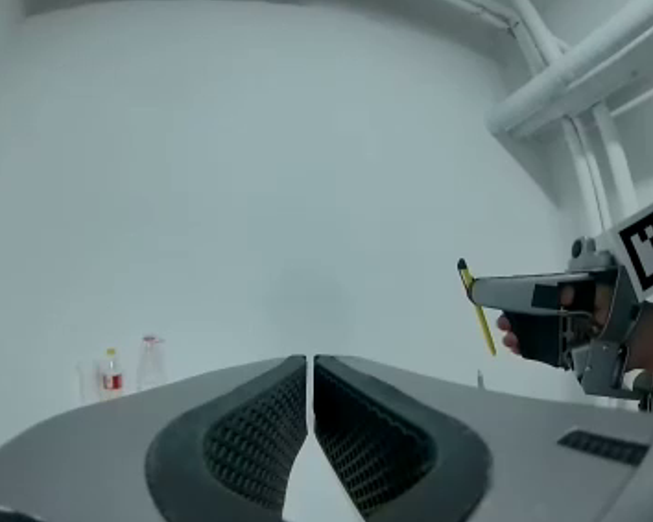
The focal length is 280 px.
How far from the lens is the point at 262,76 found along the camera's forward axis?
108.8 centimetres

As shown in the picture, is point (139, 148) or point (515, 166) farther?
point (515, 166)

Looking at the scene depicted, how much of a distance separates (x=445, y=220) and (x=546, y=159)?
4.005 feet

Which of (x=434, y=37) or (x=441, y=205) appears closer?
(x=441, y=205)

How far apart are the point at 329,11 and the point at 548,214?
1.89 metres

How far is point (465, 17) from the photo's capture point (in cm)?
171.0

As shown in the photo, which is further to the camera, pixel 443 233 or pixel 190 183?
pixel 443 233

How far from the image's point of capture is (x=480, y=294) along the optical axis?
24.5cm

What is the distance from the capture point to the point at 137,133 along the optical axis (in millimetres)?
900

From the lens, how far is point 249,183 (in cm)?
101.2

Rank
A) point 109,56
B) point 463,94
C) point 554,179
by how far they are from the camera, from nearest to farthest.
1. point 109,56
2. point 463,94
3. point 554,179

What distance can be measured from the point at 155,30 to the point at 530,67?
2.25m

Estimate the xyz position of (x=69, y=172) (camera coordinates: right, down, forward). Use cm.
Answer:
(-100.8, -31.6, 80.1)

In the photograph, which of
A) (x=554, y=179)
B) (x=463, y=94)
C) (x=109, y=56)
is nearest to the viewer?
(x=109, y=56)

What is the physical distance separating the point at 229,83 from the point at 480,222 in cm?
139.3

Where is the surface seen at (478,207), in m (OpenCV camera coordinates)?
(0.796, -0.261, 1.342)

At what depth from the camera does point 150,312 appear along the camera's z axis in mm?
855

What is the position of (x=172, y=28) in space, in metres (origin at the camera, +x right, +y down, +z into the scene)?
(-0.774, -1.154, 0.985)

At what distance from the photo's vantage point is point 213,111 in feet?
3.29

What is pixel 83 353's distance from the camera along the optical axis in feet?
2.49

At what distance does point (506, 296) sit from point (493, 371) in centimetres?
132.3

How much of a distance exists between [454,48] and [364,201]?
1507mm

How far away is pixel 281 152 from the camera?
106.5 cm
